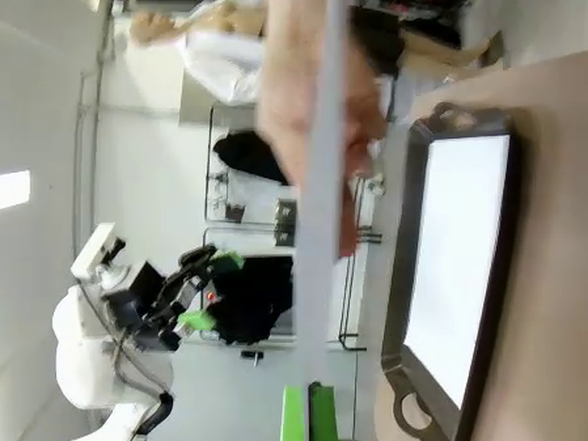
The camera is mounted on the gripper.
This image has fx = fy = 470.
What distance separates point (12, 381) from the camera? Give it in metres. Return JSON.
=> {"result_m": 2.69}
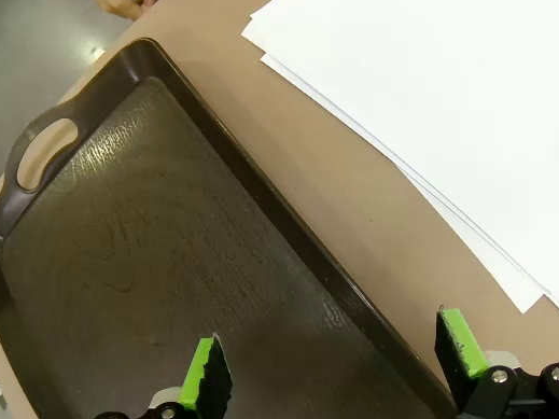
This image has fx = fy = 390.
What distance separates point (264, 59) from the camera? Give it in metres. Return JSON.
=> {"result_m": 0.27}
